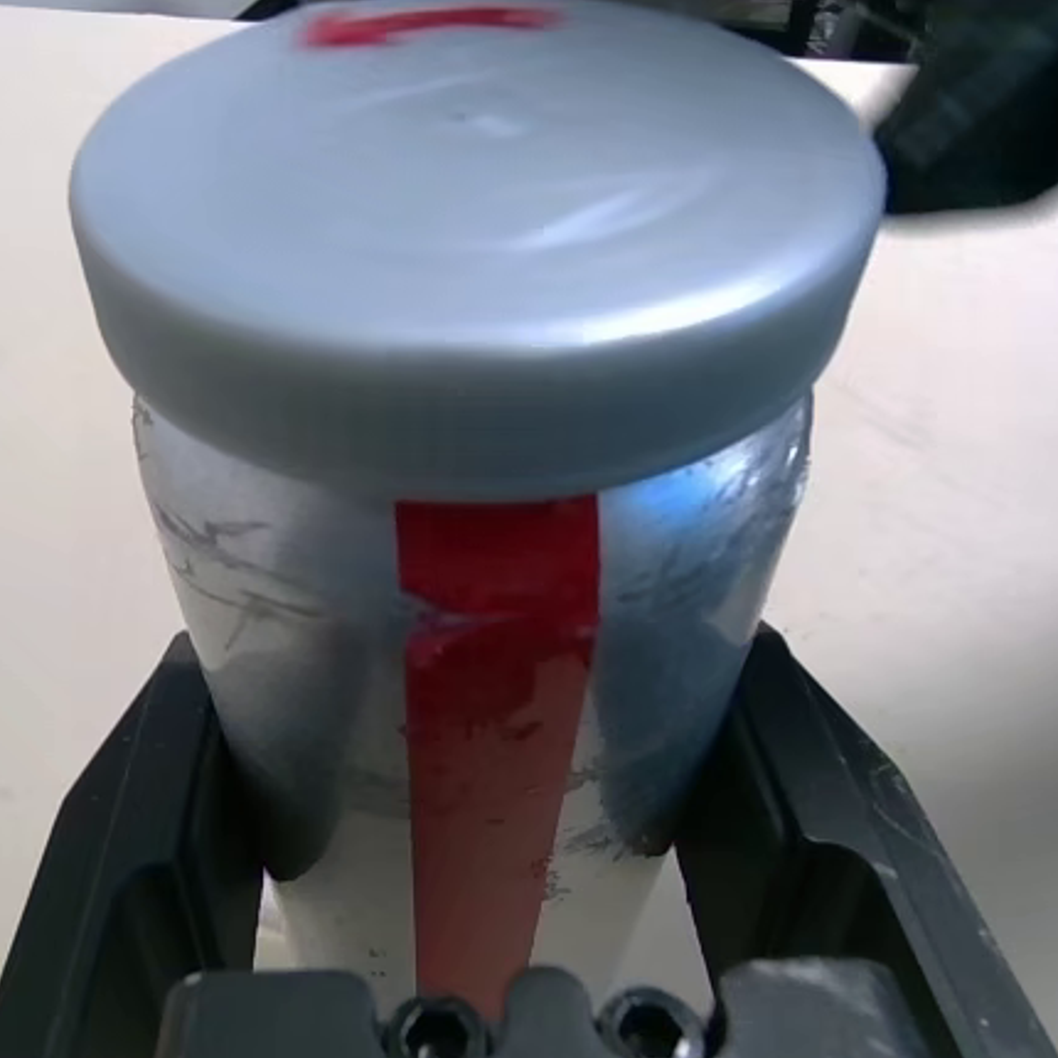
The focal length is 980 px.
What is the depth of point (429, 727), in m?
0.08
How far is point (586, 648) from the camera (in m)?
0.08
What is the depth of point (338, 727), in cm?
8.5
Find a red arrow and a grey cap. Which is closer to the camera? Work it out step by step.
Red arrow: at (340, 35), depth ≈ 8.5 cm
Grey cap: at (439, 249), depth ≈ 6.3 cm
Comparison: 6.3 < 8.5
Closer to the camera: grey cap
